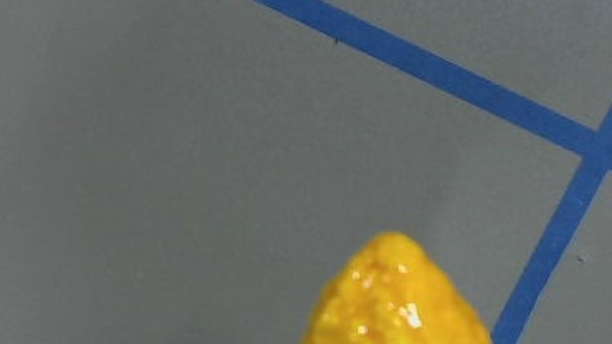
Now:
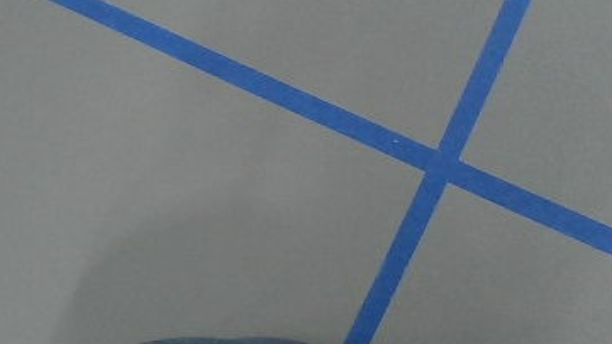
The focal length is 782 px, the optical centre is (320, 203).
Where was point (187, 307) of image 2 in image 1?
out of view
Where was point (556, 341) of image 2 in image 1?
out of view
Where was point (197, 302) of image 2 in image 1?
out of view
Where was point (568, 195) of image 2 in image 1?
out of view
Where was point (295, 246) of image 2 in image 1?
out of view
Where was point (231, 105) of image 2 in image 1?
out of view
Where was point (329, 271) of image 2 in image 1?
out of view
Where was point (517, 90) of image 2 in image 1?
out of view
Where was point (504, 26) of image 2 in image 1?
out of view
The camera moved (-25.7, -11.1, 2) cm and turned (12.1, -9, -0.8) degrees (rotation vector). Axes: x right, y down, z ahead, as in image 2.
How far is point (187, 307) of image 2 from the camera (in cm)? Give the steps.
In image 1: out of view, so can't triangulate
Depth ~ 34.3 cm
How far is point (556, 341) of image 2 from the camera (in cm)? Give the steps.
In image 1: out of view, so can't triangulate
Depth ~ 31.1 cm
